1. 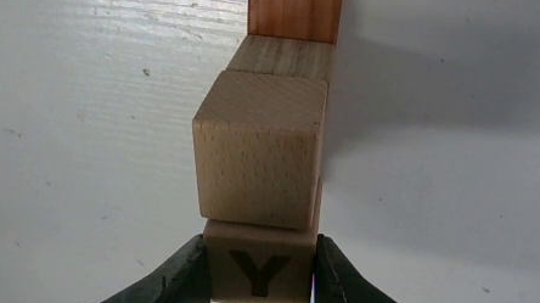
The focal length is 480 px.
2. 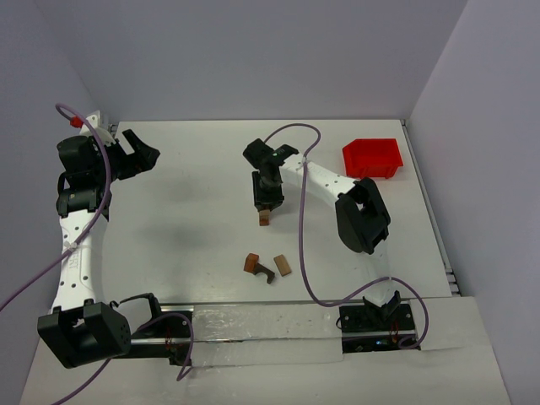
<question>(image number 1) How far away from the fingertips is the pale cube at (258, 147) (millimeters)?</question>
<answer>The pale cube at (258, 147) is 45 millimetres away.</answer>
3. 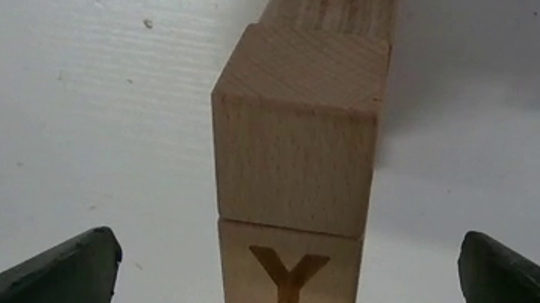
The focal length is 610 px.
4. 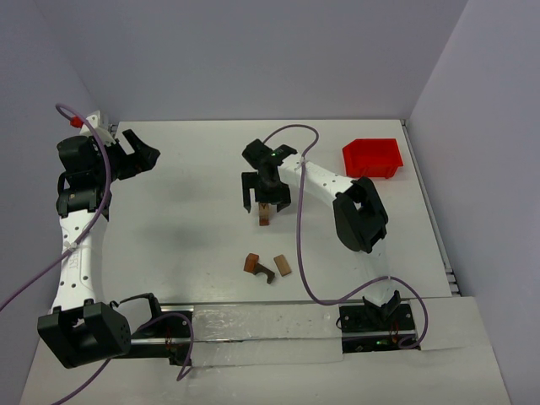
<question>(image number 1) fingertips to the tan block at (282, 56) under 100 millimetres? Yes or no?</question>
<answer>yes</answer>
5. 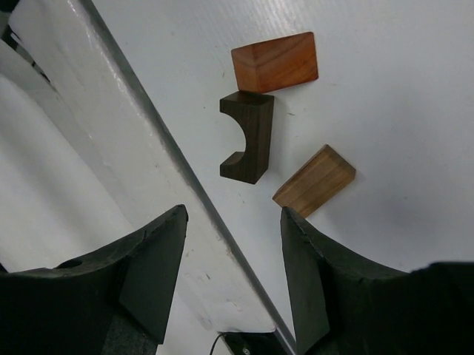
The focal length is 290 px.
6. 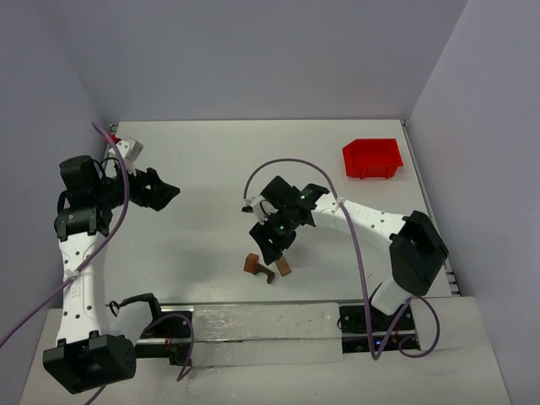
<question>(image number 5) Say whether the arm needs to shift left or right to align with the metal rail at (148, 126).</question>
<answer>Should be left.</answer>
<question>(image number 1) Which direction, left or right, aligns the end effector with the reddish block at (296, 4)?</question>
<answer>Right, judging by the image.</answer>
